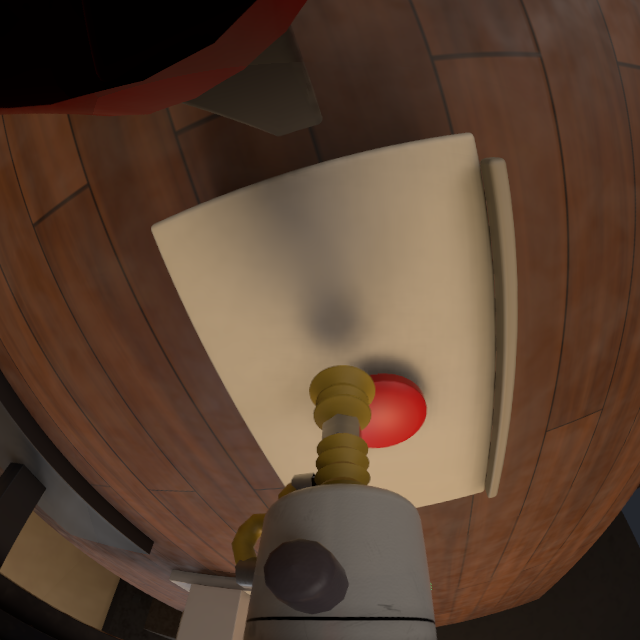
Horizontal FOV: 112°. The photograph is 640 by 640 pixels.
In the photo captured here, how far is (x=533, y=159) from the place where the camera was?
0.162 meters

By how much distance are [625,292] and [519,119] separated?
17.8cm

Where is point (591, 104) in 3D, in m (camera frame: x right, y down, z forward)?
(0.187, -0.148, 0.135)

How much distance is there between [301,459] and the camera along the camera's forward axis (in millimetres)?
175

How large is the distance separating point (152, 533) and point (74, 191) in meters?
0.536

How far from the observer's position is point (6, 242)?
0.201 meters

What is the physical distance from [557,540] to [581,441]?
0.369 meters

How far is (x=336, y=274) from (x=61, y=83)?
11.0cm

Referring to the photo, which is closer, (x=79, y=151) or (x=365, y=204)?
(x=365, y=204)

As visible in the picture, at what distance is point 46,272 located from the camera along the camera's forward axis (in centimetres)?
21.5

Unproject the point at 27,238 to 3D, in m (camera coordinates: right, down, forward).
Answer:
(-0.255, -0.071, 0.200)

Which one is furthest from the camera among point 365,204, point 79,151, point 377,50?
point 79,151

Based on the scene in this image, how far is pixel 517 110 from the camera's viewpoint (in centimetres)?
14.9

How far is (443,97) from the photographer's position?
15.2 cm

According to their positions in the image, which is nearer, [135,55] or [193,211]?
[135,55]

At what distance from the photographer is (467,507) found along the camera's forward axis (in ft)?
1.100

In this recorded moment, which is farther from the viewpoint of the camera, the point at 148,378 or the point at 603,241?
the point at 148,378

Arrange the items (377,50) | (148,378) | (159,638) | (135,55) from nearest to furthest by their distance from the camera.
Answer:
(135,55) < (377,50) < (148,378) < (159,638)

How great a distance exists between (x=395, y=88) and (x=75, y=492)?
23.17 inches

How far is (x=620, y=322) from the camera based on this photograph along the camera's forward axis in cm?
21.0

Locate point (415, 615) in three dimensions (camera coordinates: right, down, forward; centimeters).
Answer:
(1.7, 5.2, 4.0)

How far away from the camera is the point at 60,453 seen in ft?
1.117

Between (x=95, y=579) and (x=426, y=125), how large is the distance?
2855 millimetres
